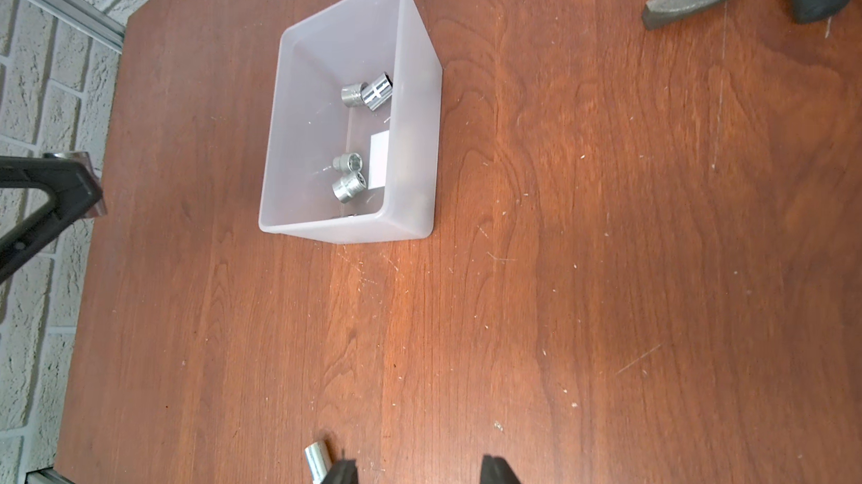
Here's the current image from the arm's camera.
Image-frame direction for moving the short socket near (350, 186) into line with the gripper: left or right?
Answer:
right
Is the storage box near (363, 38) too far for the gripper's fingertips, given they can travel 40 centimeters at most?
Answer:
no
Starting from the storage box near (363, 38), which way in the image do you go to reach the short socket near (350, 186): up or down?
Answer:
down
